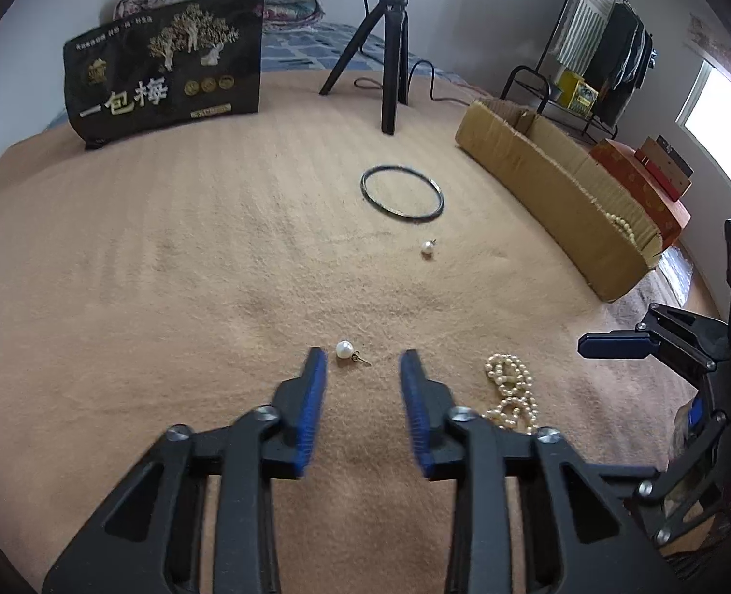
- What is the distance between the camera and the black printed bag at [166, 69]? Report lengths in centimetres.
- around 18.4 cm
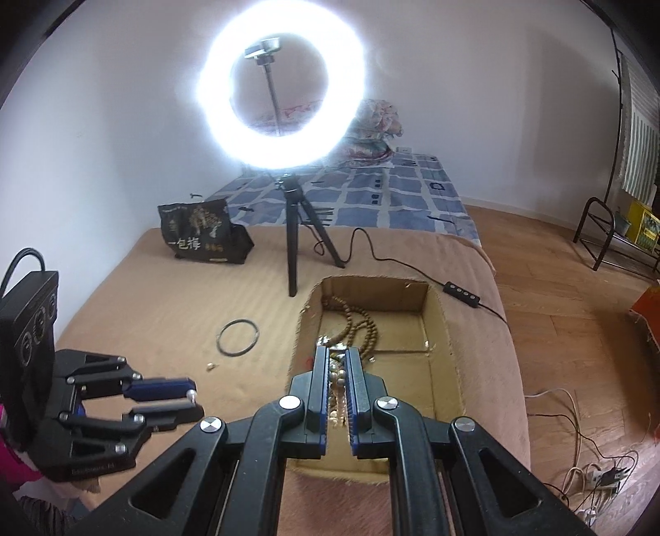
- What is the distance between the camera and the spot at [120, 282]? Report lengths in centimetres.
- around 50.8 cm
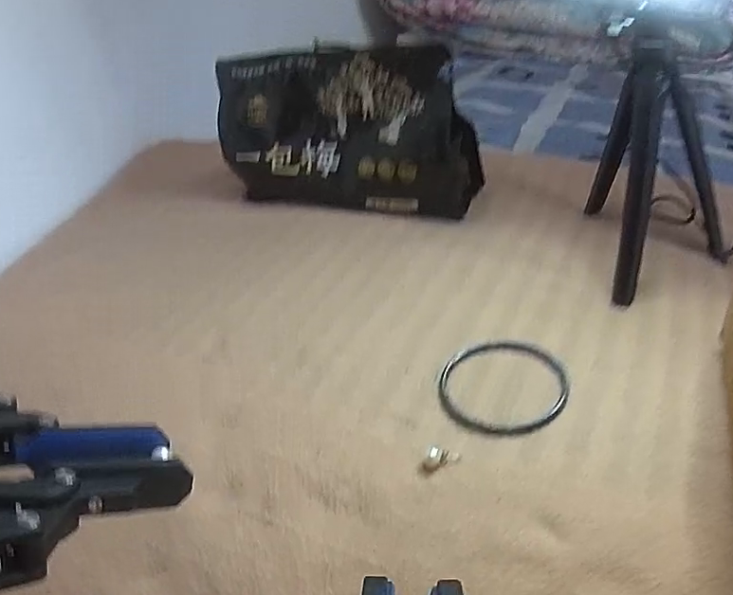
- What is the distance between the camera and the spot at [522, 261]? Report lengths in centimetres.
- around 41.4 cm
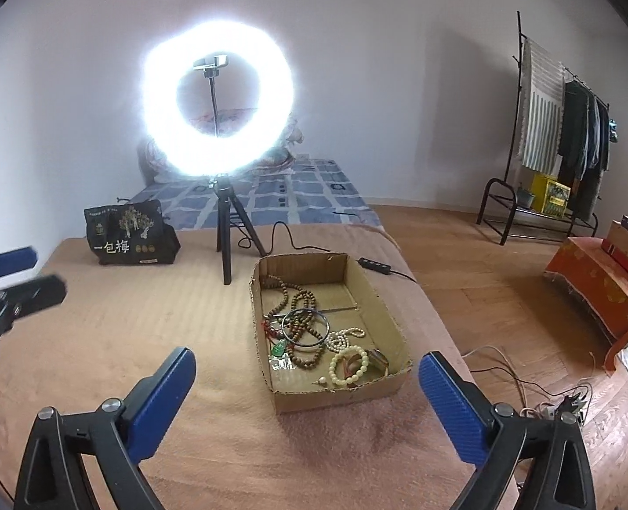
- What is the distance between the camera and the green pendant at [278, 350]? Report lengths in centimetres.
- around 35.5 cm
